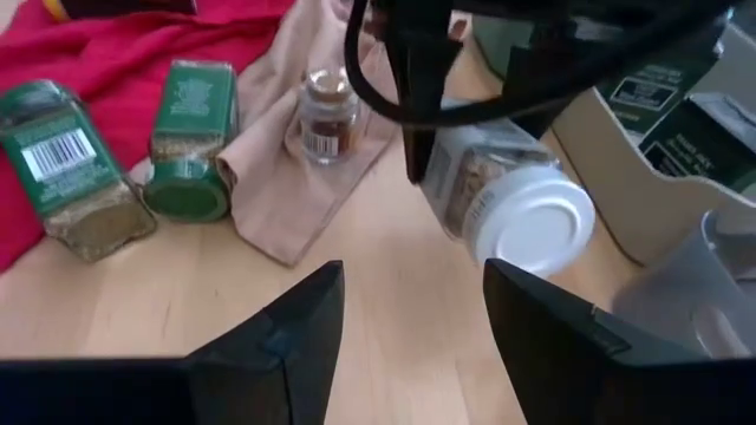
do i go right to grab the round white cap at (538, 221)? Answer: yes
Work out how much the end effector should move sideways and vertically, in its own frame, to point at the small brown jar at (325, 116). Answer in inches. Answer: left 1.8, up 1.0
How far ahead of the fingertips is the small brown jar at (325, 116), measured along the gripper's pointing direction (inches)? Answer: 6.1
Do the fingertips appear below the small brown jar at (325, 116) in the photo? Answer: yes
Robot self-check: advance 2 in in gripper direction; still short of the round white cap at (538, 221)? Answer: no
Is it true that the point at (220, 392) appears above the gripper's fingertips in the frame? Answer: no
